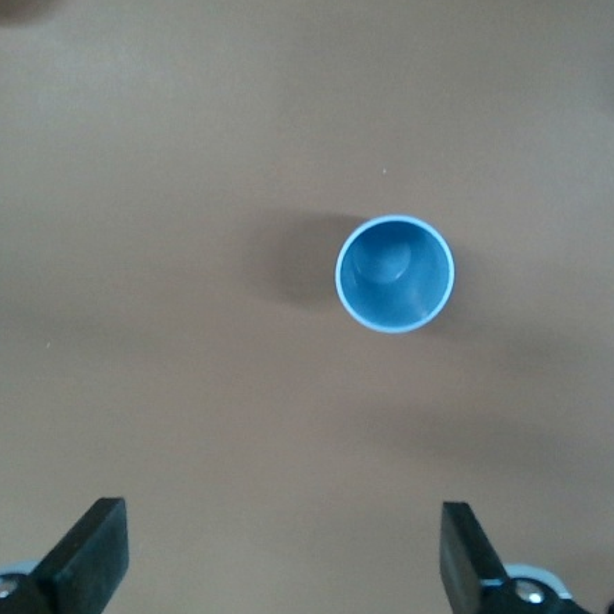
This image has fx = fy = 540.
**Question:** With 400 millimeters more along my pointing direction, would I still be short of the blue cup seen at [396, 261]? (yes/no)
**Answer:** No.

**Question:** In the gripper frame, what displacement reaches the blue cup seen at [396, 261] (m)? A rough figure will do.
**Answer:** Right 0.07 meters, then up 0.07 meters, then forward 0.30 meters.

